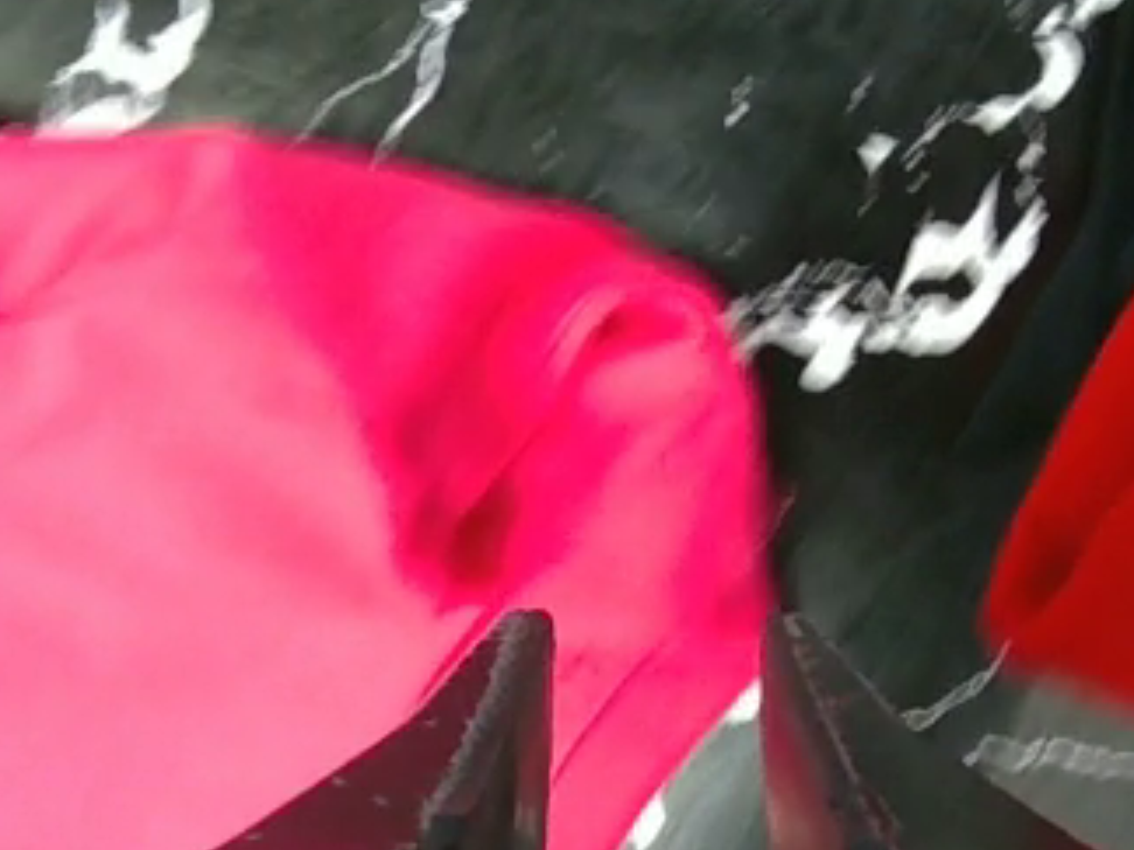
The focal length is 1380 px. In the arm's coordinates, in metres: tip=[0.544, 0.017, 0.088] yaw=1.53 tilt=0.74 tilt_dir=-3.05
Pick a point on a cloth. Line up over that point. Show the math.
Cloth: pixel (19, 501)
Going straight down, the gripper lands at: (704, 536)
Error right in the picture ≈ -0.115 m
Error up in the picture ≈ 0.003 m
Picture right, in the arm's axes = (cos(yaw), sin(yaw)) = (cos(1.53), sin(1.53)) = (0.041, 0.999)
Picture up, in the arm's axes = (-sin(yaw), cos(yaw)) = (-0.999, 0.041)
Move = error right × picture right + error up × picture up = -0.115 × (0.041, 0.999) + 0.003 × (-0.999, 0.041) = (-0.008, -0.115) m
New position = tip + move = (0.544, 0.017) + (-0.008, -0.115) = (0.536, -0.098) m
Distance to move = √((-0.008)² + (-0.115)²) = 0.115 m
Lined up already (within 0.02 m)? 0.115 ≥ 0.02, so no
